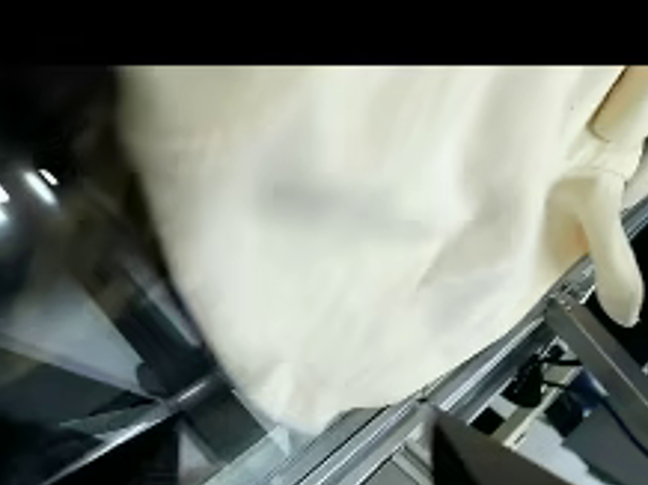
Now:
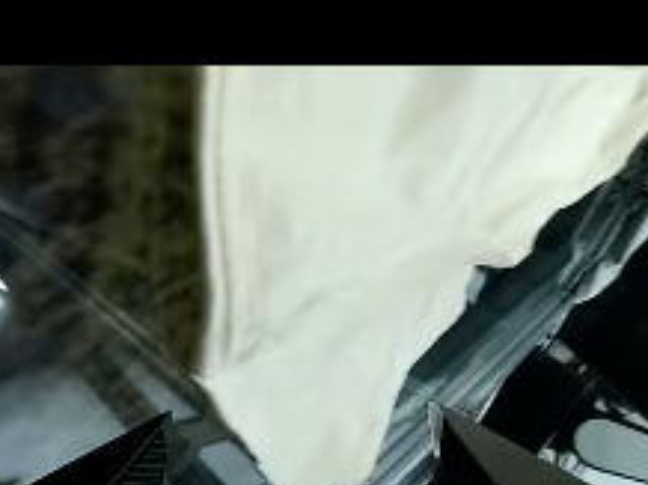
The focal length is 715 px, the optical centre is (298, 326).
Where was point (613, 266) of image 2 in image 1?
out of view
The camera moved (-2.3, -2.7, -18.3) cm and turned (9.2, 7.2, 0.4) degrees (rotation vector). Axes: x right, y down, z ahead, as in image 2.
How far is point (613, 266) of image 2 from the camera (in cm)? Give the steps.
Match in image 1: out of view, so can't triangulate
Depth by eye ≈ 93.7 cm
